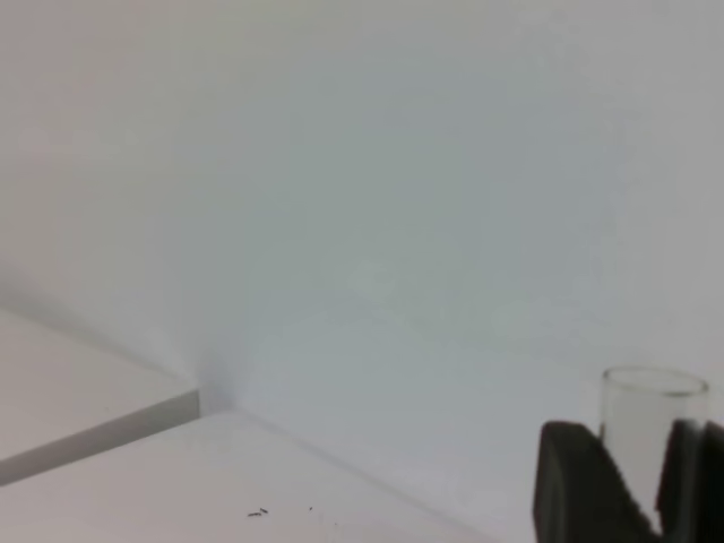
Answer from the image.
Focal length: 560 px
Report the depth value at pixel (722, 137). In mm, please. Say it as you would aloud.
Two hundred ninety-one millimetres

